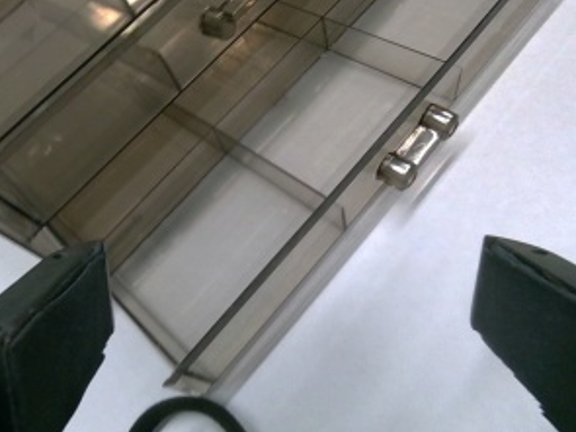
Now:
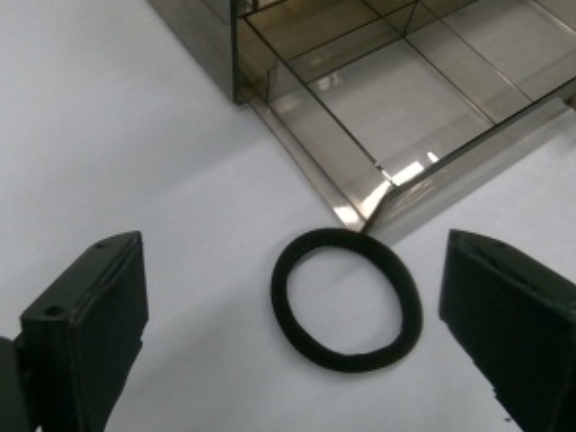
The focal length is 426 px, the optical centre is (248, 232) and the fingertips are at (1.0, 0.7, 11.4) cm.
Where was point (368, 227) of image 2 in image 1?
[209, 389]
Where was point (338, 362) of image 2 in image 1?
out of view
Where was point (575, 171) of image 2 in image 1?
[415, 243]
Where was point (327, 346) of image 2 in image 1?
out of view
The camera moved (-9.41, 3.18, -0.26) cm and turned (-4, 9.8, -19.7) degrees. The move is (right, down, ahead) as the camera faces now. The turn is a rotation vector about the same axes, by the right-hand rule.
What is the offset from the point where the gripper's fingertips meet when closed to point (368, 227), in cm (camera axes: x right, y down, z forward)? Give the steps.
In image 1: (209, 389)
Lens distortion: small
Without the rotation = (209, 389) rotated by (4, -9.8, 19.7) degrees = (89, 327)
Parallax in x = 89 - 368 = -279 px
Pixels from centre = 89 - 248 = -159 px
Depth = (focal length · move right - pixels from centre · move ahead) / parallax = (426 · (-9.41) - (-159) · (-0.26)) / (-279) = (-4008.66 - 41.34) / (-279) = -4050 / (-279) = 14.5 cm
Right of the camera = (x - centre x) · depth / focal length = (368 - 248) · 14.5 / 426 = 4.1 cm
Down from the camera = (y - centre y) · depth / focal length = (227 - 232) · 14.5 / 426 = -0.2 cm
From the fingertips = (right, down, depth) - fingertips = (4.1, -0.2, 14.5) - (1.0, 0.7, 11.4) = (3.1, -0.9, 3.1) cm
Between the fingers? no
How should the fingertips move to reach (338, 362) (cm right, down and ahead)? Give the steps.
In image 1: out of view, so can't triangulate
Estimated depth ≈ 12.6 cm
Right of the camera = (x - centre x) · depth / focal length = (338 - 248) · 12.6 / 426 = 2.7 cm
Down from the camera = (y - centre y) · depth / focal length = (362 - 232) · 12.6 / 426 = 3.8 cm
From the fingertips = (right, down, depth) - fingertips = (2.7, 3.8, 12.6) - (1.0, 0.7, 11.4) = (1.7, 3.1, 1.2) cm
Between the fingers? no
